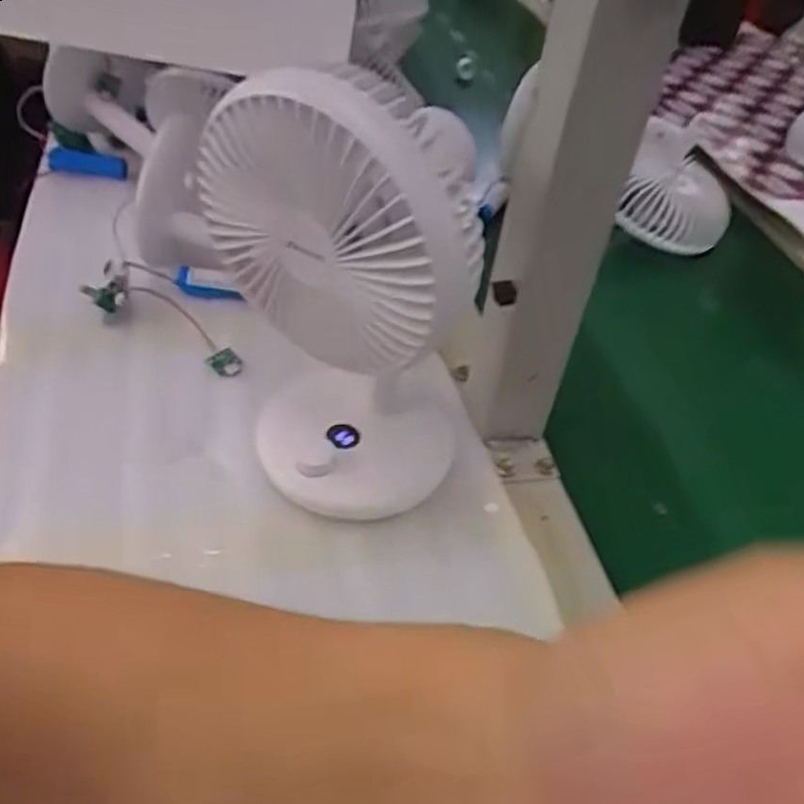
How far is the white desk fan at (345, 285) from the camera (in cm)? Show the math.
Endpoints: (301, 69), (404, 513)
Real span ≈ 21.9 cm
Span in the image = √((404 − 301)² + (513 − 69)²) = 456 px
Focal length ≈ 760 px
Distance = focal length × real span / span in the image = 760 × 21.9 / 456 = 36.5 cm
